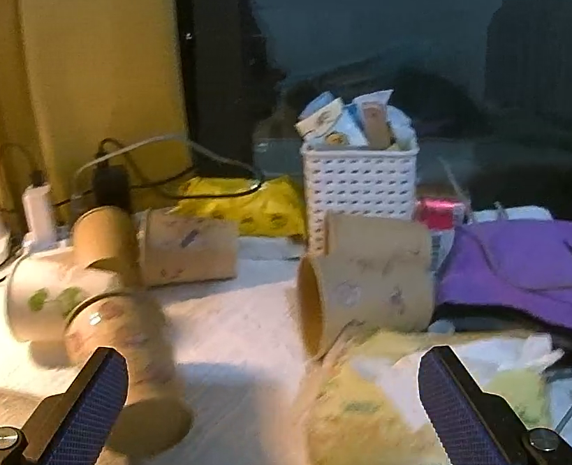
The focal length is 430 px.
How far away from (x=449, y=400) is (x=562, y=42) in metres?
0.71

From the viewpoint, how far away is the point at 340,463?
0.18 meters

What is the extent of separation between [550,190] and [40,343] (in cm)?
79.3

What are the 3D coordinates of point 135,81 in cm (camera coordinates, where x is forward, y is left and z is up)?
(41.9, 16.0, 16.2)

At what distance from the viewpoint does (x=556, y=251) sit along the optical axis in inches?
12.96

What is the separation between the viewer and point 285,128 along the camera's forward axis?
0.55 m

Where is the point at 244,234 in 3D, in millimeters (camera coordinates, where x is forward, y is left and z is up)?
(417, 41, -2)

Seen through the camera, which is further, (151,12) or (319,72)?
(319,72)

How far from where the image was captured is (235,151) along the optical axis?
511mm

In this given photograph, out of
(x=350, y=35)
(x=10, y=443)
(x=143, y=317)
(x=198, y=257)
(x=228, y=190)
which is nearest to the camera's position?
(x=10, y=443)

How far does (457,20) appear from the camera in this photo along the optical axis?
53.3 centimetres

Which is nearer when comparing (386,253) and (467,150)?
(386,253)

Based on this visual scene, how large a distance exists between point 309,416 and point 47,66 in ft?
1.41

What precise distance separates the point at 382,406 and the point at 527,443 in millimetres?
122

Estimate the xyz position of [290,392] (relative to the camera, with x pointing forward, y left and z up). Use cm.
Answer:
(26.6, -0.4, -10.4)

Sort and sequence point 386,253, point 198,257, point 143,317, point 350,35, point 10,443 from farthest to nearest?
1. point 350,35
2. point 198,257
3. point 386,253
4. point 143,317
5. point 10,443

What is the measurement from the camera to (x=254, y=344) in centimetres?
31.2

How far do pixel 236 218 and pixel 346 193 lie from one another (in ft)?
0.36

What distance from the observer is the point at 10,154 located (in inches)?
16.94

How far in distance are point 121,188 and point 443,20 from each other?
487mm

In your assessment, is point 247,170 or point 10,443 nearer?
point 10,443

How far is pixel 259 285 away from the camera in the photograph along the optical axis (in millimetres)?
383

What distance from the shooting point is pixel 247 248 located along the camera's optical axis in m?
0.42
